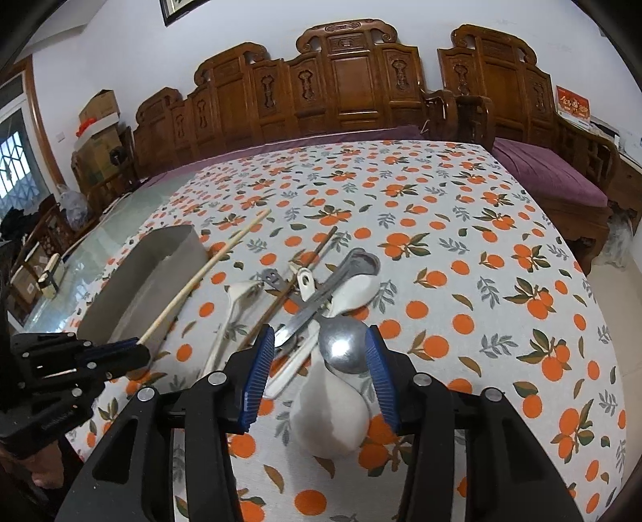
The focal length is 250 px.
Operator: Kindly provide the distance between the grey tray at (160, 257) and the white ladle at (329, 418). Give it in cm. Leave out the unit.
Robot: 36
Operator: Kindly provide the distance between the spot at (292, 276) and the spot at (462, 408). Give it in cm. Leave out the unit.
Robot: 22
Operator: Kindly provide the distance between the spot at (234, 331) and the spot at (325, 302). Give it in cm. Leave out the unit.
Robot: 9
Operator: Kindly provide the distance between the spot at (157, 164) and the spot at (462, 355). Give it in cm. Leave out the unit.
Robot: 211
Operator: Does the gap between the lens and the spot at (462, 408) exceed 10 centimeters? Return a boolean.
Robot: False
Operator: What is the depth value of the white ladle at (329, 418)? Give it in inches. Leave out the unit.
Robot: 6
